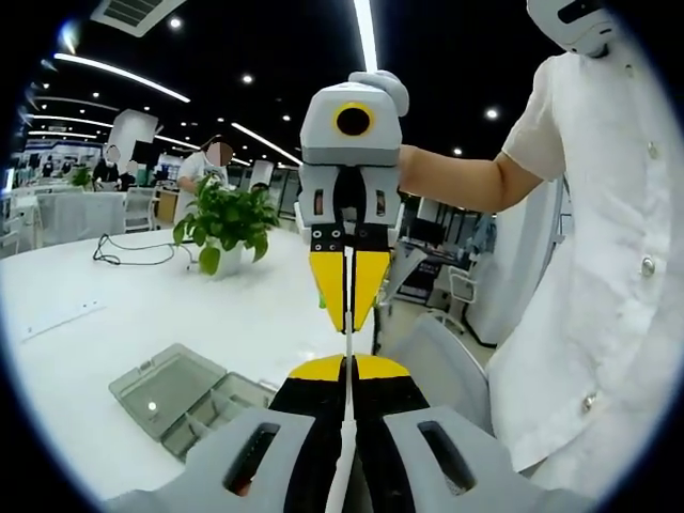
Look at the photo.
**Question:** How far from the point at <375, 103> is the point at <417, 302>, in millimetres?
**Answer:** Somewhere around 3107 millimetres.

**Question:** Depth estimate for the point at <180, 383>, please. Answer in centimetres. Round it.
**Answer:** That's 21 centimetres.

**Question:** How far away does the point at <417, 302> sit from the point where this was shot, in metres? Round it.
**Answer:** Its depth is about 2.98 metres.

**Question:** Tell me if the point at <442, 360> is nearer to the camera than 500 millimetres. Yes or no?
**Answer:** Yes.

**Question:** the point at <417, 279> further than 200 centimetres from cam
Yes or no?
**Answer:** Yes.

